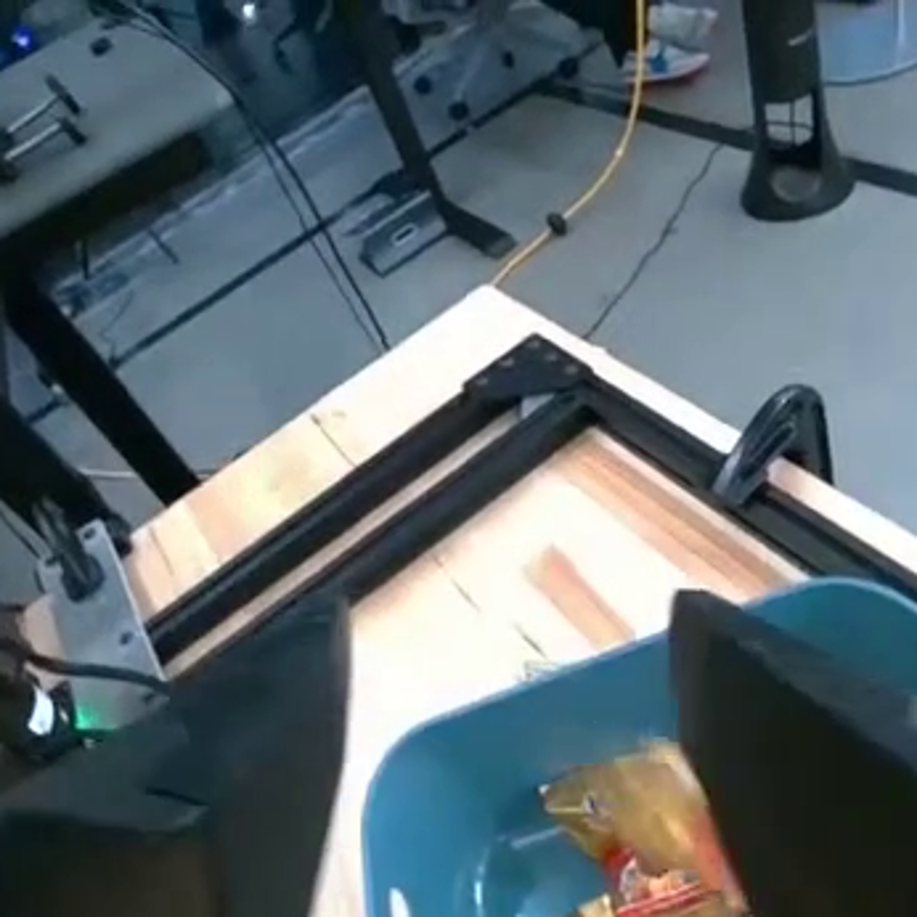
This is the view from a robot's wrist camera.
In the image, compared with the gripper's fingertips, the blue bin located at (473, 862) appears lower.
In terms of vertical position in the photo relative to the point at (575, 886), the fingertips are further up.
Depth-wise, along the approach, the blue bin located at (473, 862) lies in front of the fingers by 0.174 meters.
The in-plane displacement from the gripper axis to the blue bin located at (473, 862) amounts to 0.002 meters to the right and 0.211 meters down.
